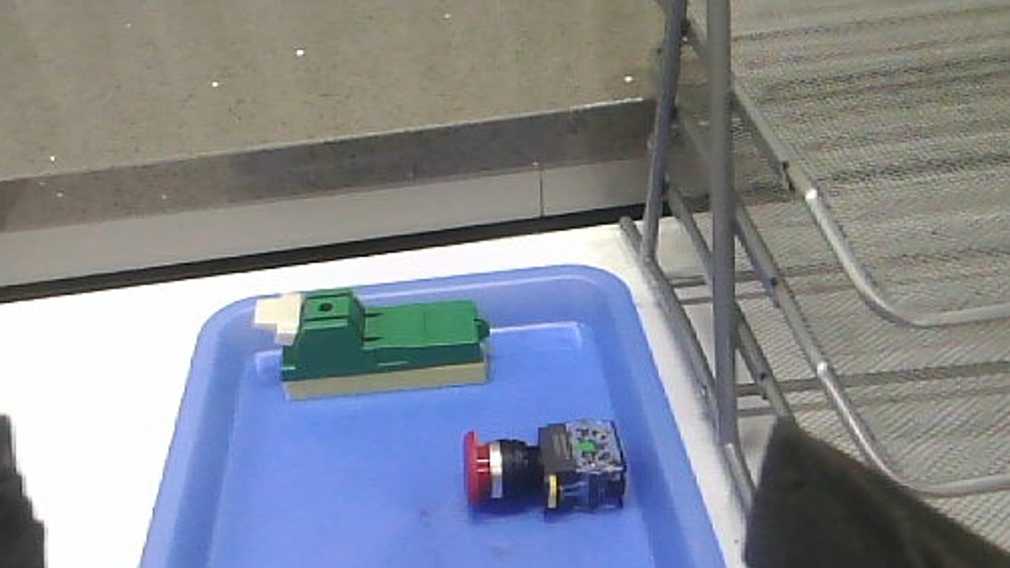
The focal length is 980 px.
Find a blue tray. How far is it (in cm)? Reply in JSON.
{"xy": [290, 500], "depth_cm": 51.0}
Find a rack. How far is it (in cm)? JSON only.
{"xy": [852, 85], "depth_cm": 48.6}
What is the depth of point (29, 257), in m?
0.683
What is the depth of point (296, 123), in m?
0.659
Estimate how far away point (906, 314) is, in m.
0.345
